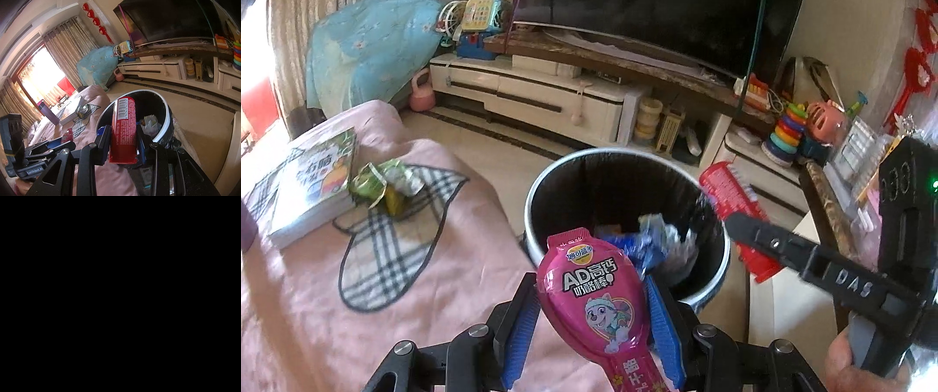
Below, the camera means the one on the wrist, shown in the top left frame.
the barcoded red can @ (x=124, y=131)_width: 2.8 centimetres
